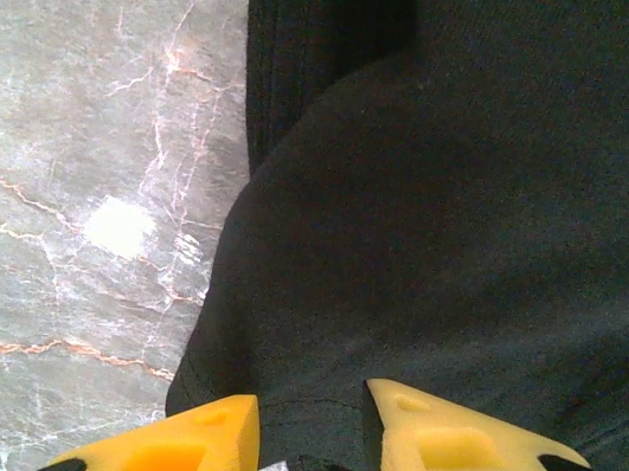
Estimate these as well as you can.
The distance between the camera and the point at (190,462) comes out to 7.2 centimetres.
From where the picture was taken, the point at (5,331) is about 12.7 centimetres away.
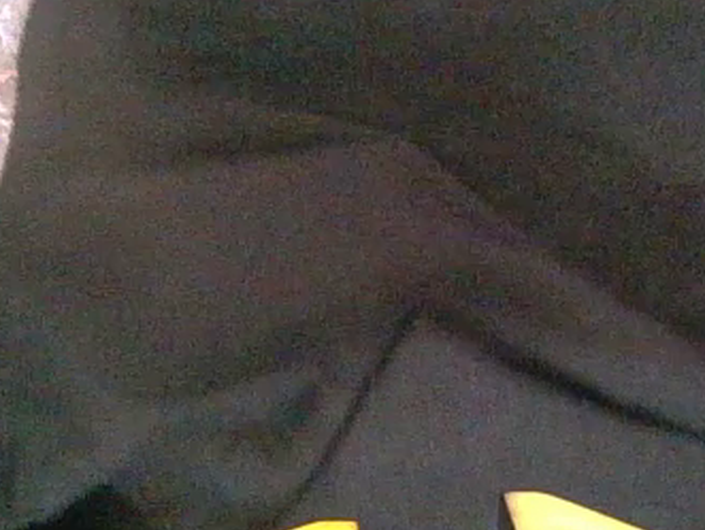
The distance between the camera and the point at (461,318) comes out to 15.3 centimetres.
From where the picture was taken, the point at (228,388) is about 16.0 centimetres away.
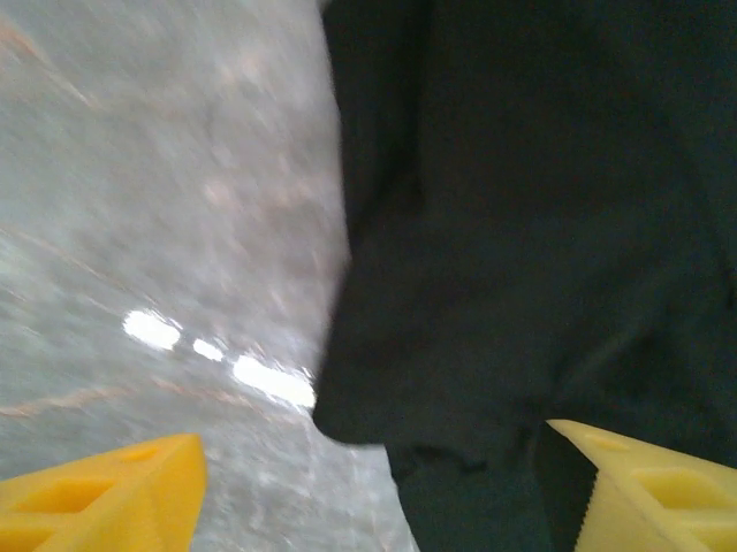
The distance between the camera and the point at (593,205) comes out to 17.4 centimetres.
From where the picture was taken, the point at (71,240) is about 16.7 centimetres away.
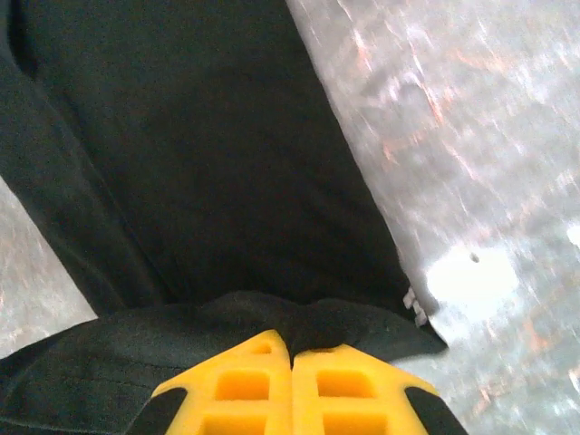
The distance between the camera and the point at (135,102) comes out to 21.5 centimetres.
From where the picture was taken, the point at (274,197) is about 21.0 centimetres away.
